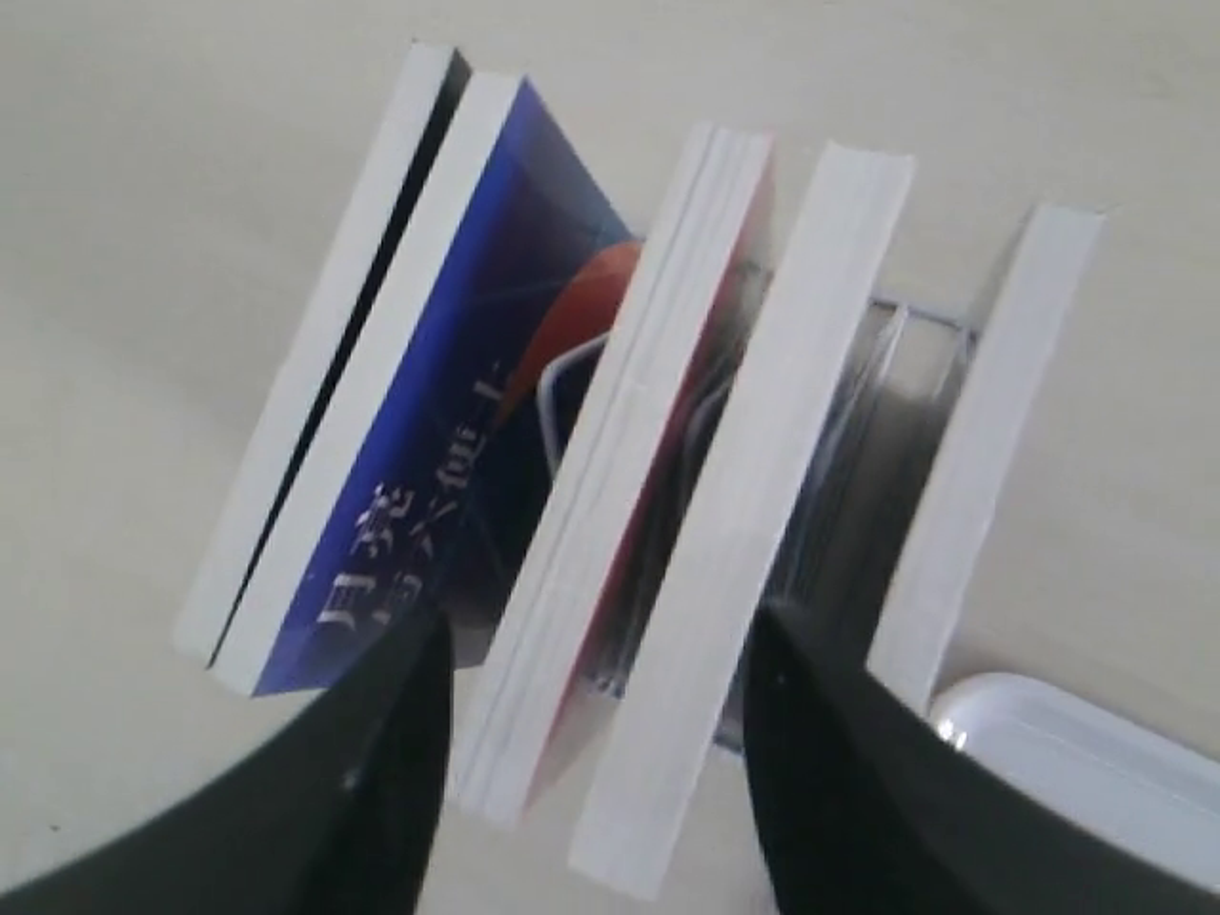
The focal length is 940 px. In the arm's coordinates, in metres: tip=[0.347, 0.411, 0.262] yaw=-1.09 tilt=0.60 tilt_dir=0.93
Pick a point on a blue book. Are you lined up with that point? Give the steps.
Blue book: at (509, 220)
Where the gripper would land if it went straight down: (674, 646)
Error right in the image: about -0.043 m
Error up in the image: about 0.092 m
Image right, in the arm's axes = (cos(yaw), sin(yaw)) = (cos(-1.09), sin(-1.09)) = (0.462, -0.887)
Image up, in the arm's axes = (-sin(yaw), cos(yaw)) = (0.887, 0.462)
Move = error right * image right + error up * image up = -0.043 * (0.462, -0.887) + 0.092 * (0.887, 0.462) = (0.062, 0.081) m
Target = tip + move = (0.347, 0.411) + (0.062, 0.081) = (0.409, 0.492) m
Distance to move = sqrt(0.062^2 + 0.081^2) = 0.102 m
Lined up (within 0.02 m)? 0.102 >= 0.02, so no
